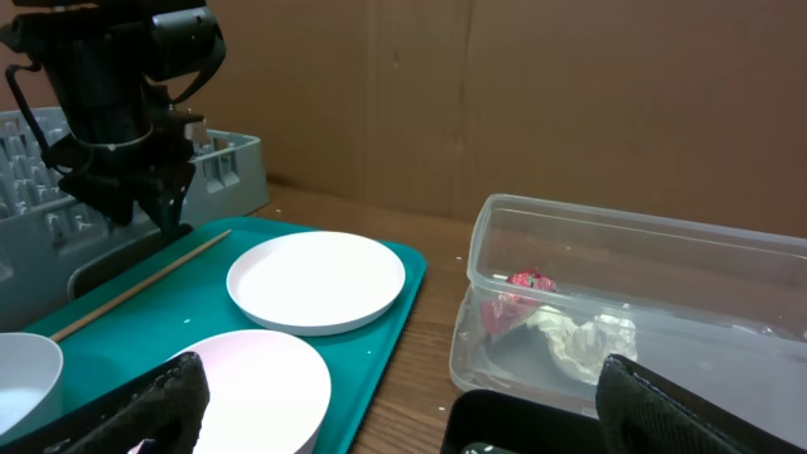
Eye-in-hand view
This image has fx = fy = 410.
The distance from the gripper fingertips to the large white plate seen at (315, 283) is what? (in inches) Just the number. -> 14.3
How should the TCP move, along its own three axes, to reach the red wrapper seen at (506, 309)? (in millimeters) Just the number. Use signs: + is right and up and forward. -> 77, -111, 178
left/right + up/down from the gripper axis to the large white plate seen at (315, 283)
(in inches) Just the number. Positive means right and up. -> -3.7, -6.7
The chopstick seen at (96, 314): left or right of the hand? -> left
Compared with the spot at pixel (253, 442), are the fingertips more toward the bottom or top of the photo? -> top
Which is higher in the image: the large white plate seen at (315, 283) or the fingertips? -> the large white plate seen at (315, 283)
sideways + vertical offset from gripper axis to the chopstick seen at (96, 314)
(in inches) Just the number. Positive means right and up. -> -11.3, -6.5
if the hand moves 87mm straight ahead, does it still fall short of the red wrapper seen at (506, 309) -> yes
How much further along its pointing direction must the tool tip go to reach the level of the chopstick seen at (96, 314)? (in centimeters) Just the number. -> 23.9
